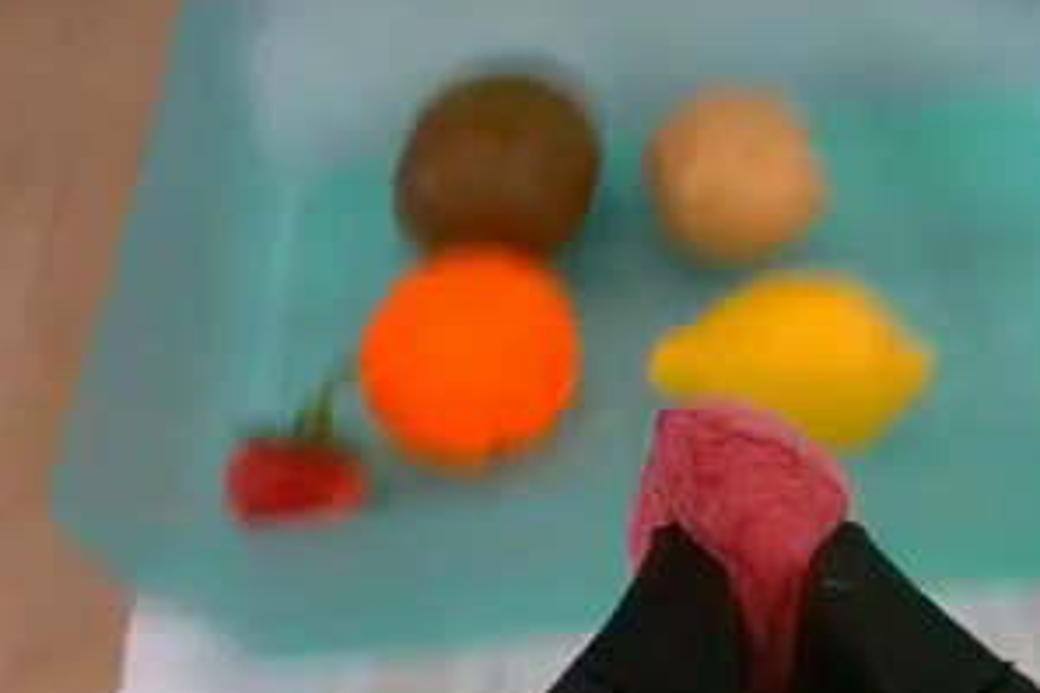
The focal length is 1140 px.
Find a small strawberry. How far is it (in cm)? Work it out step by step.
Position in the image: (295, 470)
Endpoints: (225, 475), (340, 444)
Apparent size = sqrt((340 - 225)^2 + (475 - 444)^2) = 119 px
Physical size ≈ 2.6 cm
Distance = focal length * physical size / apparent size = 1140 * 2.6 / 119 = 24.9 cm
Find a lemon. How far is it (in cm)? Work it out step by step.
Position in the image: (800, 348)
Endpoints: (697, 318), (921, 388)
Apparent size = sqrt((921 - 697)^2 + (388 - 318)^2) = 235 px
Physical size ≈ 5.5 cm
Distance = focal length * physical size / apparent size = 1140 * 5.5 / 235 = 26.7 cm
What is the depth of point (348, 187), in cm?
34.5
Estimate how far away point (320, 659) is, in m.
0.241
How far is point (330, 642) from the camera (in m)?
0.233
